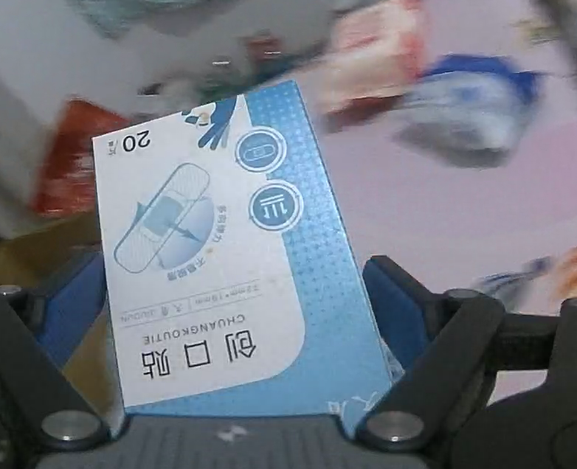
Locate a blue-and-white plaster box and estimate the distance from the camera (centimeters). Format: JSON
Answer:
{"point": [224, 245], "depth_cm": 13}
